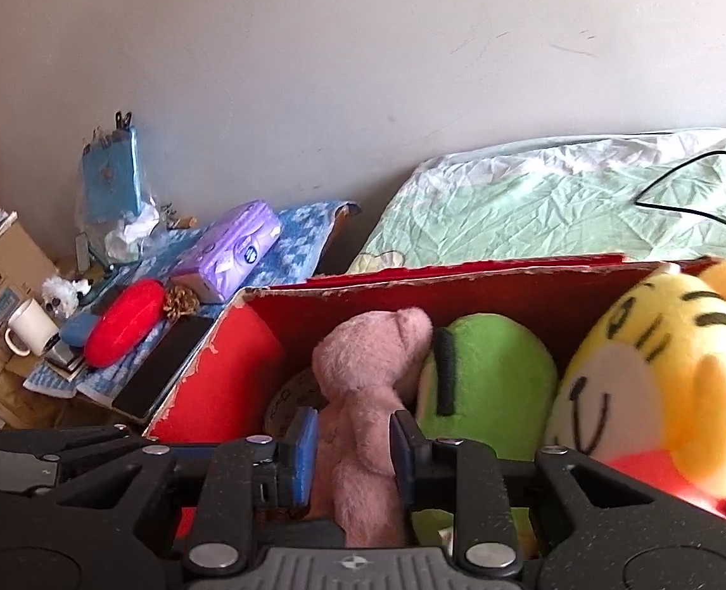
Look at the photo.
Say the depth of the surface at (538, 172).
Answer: roughly 55 cm
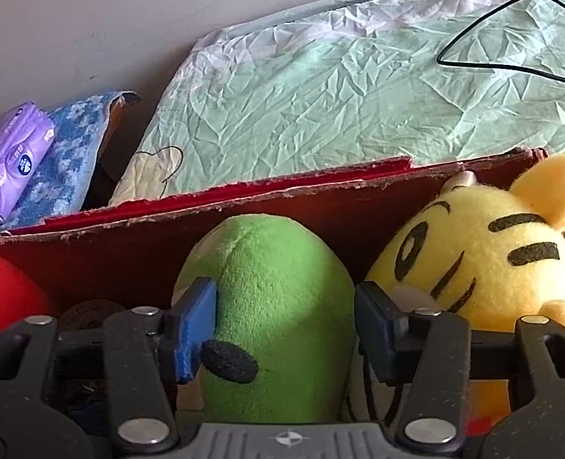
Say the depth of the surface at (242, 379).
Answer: roughly 11 cm
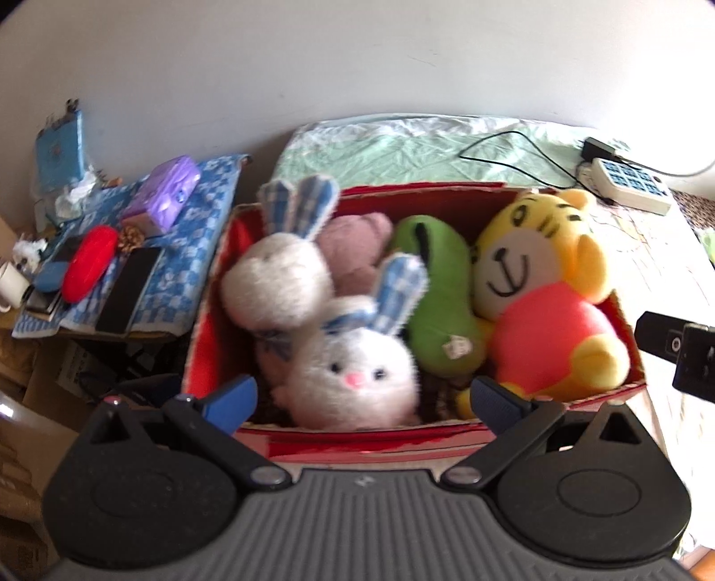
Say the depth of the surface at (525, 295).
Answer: roughly 22 cm
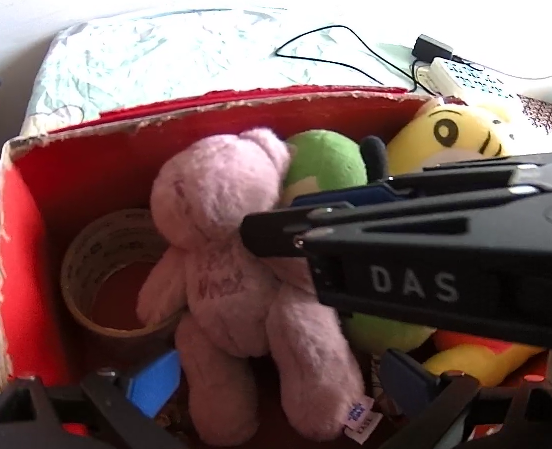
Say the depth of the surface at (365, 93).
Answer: roughly 21 cm
